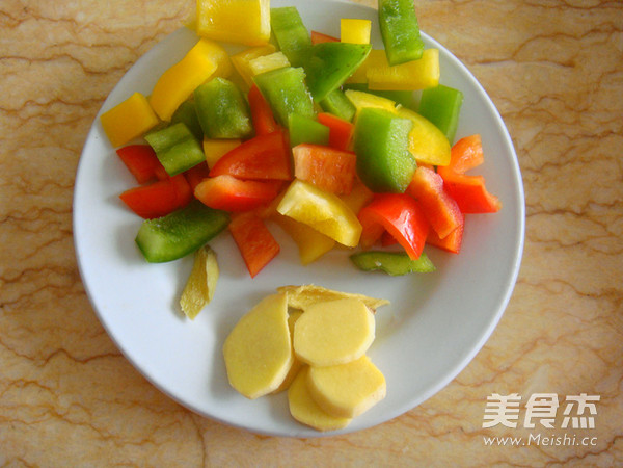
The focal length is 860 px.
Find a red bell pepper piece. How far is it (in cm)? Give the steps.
Location: (236, 192)
Edge pixels: (194, 192), (278, 191)
Apparent size = sqrt((278 - 194)^2 + (192 - 191)^2) = 84 px
Real size: about 3.6 cm
Depth = focal length * real size / apparent size = 860 * 3.6 / 84 = 36.9 cm
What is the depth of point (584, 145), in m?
0.434
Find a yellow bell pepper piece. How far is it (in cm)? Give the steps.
Location: (188, 76)
Edge pixels: (153, 107), (221, 47)
Apparent size = sqrt((221 - 153)^2 + (107 - 47)^2) = 91 px
Real size: about 4.0 cm
Depth = focal length * real size / apparent size = 860 * 4.0 / 91 = 37.8 cm
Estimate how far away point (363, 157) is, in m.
0.372
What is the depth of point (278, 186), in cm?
38.5
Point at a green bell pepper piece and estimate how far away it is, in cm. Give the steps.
Location: (180, 232)
Edge pixels: (139, 248), (226, 213)
Apparent size = sqrt((226 - 139)^2 + (248 - 213)^2) = 94 px
Real size: about 4.1 cm
Depth = focal length * real size / apparent size = 860 * 4.1 / 94 = 37.5 cm
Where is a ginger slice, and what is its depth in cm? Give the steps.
Location: (323, 295)
Edge pixels: (277, 290), (388, 302)
Apparent size = sqrt((388 - 277)^2 + (302 - 290)^2) = 112 px
Real size: about 4.9 cm
Depth = focal length * real size / apparent size = 860 * 4.9 / 112 = 37.6 cm
